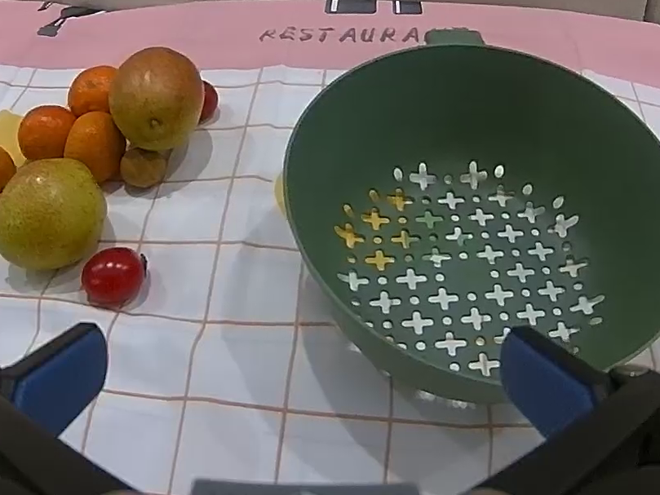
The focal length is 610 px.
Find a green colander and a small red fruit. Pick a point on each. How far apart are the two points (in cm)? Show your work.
Green colander: pixel (467, 190), depth ≈ 35.9 cm
Small red fruit: pixel (112, 275), depth ≈ 31.0 cm
Offset across the image ≈ 20.4 cm
Depth offset = 35.9 − 31.0 = 4.9 cm
Distance = √(offset across the image² + depth offset²) = √(20.4² + 4.9²) = 21.0 cm
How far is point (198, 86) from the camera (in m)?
0.36
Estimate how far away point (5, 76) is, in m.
0.46
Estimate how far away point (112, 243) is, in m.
0.35
